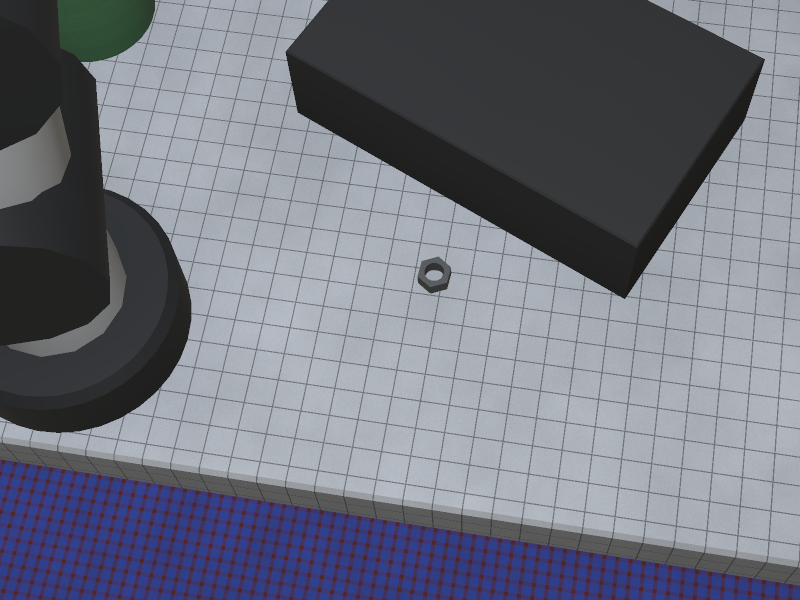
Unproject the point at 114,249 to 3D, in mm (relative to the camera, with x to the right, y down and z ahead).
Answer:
(-113, -20, 558)

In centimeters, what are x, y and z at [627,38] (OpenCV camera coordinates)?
(9.5, -10.9, 59.0)

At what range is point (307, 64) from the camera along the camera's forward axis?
0.59 metres

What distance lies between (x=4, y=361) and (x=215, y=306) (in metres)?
0.09

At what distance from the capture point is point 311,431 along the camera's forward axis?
575 millimetres

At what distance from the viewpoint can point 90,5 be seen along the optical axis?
23.99 inches

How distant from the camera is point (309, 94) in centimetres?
61.5

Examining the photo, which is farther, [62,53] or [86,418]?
[86,418]

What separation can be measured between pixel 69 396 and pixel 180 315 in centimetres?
5.6

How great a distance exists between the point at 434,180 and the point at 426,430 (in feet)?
0.36

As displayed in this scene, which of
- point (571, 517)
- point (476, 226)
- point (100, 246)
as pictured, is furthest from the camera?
point (476, 226)

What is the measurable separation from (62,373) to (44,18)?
0.718 feet

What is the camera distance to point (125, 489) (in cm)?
151.4

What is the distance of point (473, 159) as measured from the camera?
572 mm

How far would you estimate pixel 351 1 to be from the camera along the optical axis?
603mm

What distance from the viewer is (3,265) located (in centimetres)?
45.8

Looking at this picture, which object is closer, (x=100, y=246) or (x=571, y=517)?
(x=100, y=246)

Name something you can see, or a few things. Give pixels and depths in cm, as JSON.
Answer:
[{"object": "box", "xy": [535, 112], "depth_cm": 57.6}]
